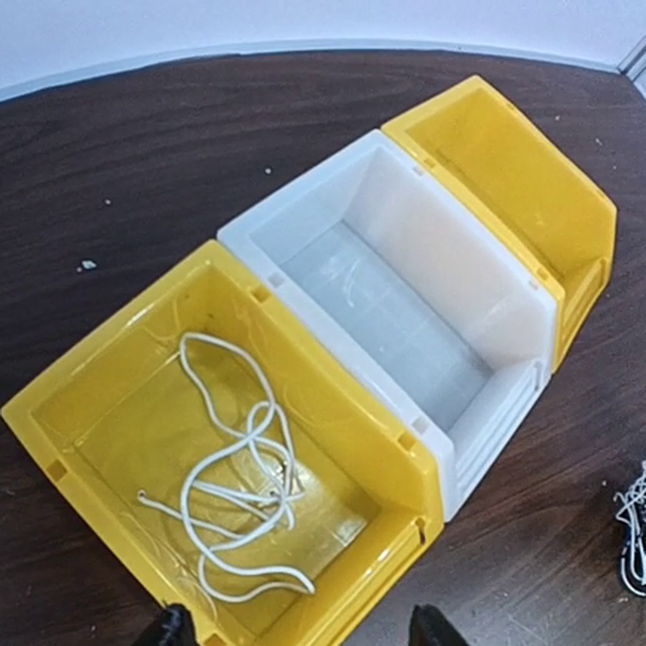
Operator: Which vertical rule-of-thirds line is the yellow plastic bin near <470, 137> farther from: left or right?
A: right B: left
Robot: B
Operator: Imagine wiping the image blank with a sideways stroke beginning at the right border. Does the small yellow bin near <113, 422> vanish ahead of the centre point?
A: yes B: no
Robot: B
